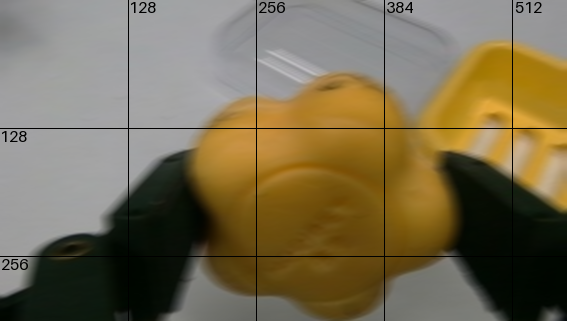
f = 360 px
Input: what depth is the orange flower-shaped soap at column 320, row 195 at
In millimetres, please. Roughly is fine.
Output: 72
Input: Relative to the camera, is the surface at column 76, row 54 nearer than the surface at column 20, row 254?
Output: no
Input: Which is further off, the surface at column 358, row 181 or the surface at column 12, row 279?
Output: surface at column 12, row 279
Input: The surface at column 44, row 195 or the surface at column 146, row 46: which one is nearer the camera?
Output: surface at column 44, row 195
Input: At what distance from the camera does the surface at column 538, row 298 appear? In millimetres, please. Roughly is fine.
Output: 69
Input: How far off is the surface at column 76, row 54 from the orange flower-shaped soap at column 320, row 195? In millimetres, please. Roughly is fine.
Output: 246
